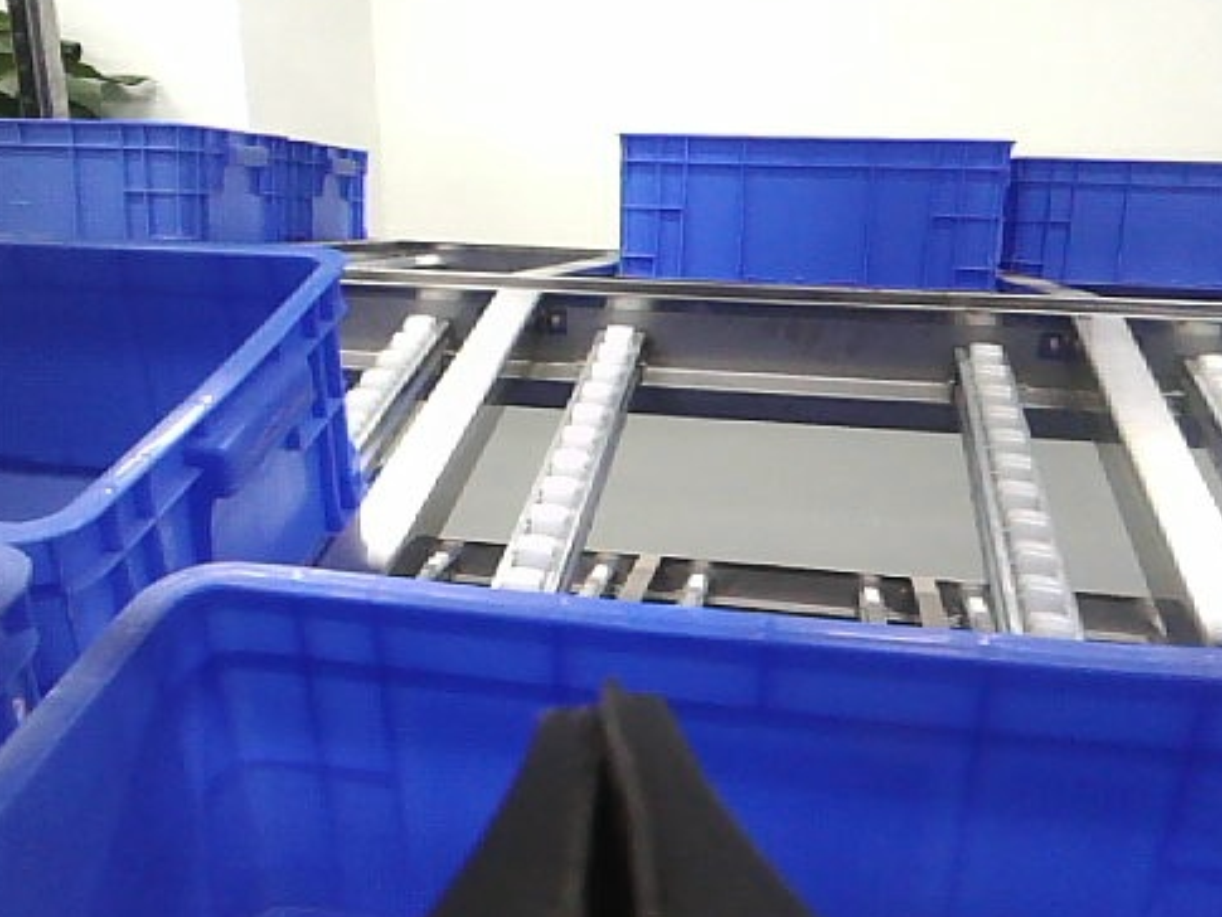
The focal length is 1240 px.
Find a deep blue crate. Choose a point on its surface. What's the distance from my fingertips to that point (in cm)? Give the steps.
Where the fingertips would meet: at (610, 798), depth ≈ 11.7 cm
Deep blue crate: at (852, 210), depth ≈ 142.0 cm
Forward = object depth - fingertip depth = 142.0 - 11.7 = 130.3 cm
Right of the fingertips ≈ 31.0 cm
Down from the fingertips ≈ -31.4 cm
Straight-line distance = √(forward² + right² + down²) = √(130.3² + 31.0² + (-31.4)²) = 137.6 cm
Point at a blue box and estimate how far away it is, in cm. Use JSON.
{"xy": [119, 411], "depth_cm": 81.3}
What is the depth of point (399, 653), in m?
0.44
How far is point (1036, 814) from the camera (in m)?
0.42
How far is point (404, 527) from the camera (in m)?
0.74
